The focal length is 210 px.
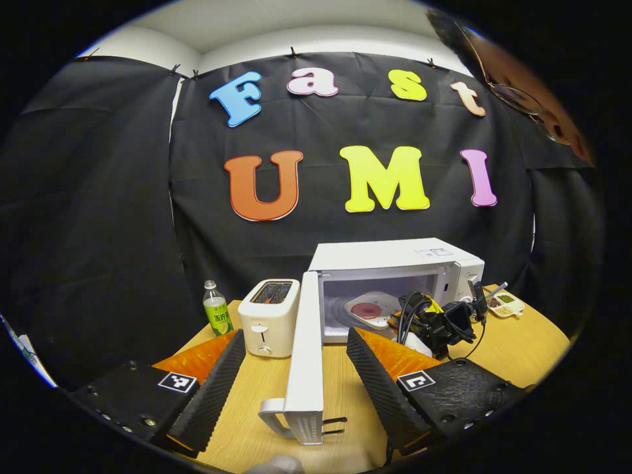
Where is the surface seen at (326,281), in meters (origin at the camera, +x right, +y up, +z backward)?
(0.021, -0.096, -0.393)

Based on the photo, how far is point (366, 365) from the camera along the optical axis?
0.101m

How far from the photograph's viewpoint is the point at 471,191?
68.2cm

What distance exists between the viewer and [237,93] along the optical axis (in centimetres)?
66.8

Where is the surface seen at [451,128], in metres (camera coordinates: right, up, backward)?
(0.609, 0.541, -0.669)

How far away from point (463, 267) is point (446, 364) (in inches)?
14.59

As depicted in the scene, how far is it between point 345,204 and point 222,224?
0.458 meters

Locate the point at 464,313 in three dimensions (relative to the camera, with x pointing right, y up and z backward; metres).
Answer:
(0.230, -0.129, -0.243)

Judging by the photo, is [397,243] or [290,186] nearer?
[397,243]

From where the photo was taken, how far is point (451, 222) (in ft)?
2.326

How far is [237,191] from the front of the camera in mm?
720

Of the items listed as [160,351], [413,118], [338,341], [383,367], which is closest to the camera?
[383,367]

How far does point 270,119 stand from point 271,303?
29.70 inches

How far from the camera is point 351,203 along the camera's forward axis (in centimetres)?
73.5

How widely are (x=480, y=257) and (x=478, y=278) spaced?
0.521m

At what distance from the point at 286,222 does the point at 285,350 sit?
0.484m

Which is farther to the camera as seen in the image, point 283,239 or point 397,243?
point 283,239

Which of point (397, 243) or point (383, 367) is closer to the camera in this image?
point (383, 367)

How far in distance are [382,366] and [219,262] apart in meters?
0.781

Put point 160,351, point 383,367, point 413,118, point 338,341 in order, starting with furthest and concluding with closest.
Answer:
point 413,118 > point 160,351 > point 338,341 > point 383,367

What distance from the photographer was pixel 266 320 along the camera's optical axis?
1.245 ft

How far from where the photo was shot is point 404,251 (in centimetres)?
48.6

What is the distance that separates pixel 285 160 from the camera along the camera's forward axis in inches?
28.32
